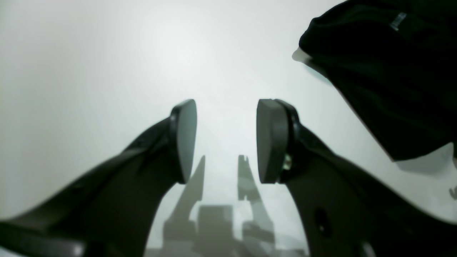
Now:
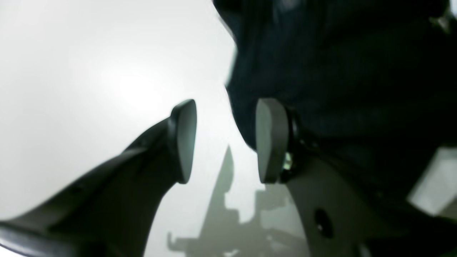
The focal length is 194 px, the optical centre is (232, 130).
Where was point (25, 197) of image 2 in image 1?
[135, 98]
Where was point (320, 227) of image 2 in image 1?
on the gripper
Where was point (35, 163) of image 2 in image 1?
[153, 72]
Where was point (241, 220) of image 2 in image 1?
hidden
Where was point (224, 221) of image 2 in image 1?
hidden
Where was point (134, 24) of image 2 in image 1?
out of view
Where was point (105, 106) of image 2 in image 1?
[234, 48]
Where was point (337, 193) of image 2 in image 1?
on the gripper
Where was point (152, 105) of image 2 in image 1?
[279, 62]
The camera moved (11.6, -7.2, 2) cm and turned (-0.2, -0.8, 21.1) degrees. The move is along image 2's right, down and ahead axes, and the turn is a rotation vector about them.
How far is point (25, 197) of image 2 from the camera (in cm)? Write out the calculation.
Same point in image 1: (135, 98)
Lens distortion: too large to triangulate
Depth ~ 21.7 cm
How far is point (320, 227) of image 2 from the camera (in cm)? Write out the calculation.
Same point in image 1: it moves with the camera, so can't triangulate
Depth ~ 7.1 cm
